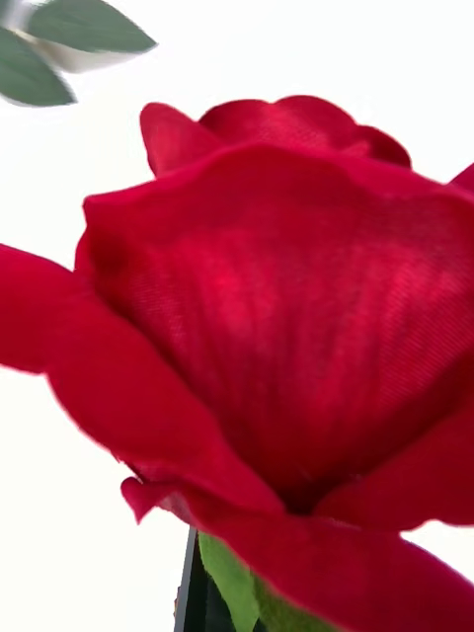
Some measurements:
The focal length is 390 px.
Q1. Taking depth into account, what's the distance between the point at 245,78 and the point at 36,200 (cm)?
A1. roughly 15.1cm

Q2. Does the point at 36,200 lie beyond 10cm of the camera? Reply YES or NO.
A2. YES

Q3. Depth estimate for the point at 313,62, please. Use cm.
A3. roughly 25.3cm

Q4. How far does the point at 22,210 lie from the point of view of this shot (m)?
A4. roughly 0.228m

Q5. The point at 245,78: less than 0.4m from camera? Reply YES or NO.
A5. YES

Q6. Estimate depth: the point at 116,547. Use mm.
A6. roughly 257mm

